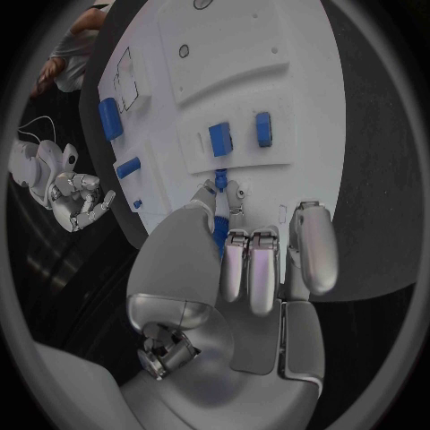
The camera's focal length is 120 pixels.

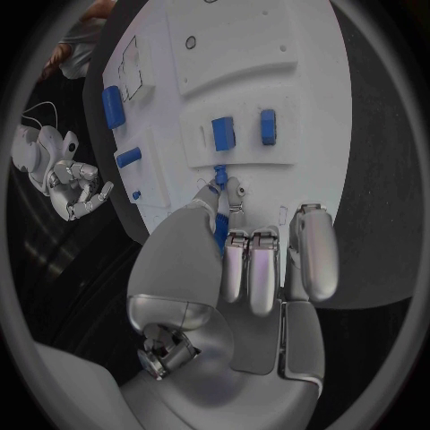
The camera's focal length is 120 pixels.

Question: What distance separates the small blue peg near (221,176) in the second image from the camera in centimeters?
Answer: Around 12.1cm.

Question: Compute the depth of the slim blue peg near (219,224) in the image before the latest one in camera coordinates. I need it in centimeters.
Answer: Around 15.3cm.

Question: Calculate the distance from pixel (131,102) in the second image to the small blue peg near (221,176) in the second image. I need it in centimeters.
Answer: Around 18.0cm.

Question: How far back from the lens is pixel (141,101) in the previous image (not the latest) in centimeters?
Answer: Around 11.4cm.

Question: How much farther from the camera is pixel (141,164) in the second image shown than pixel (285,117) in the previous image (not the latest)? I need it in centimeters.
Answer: 8.5cm.

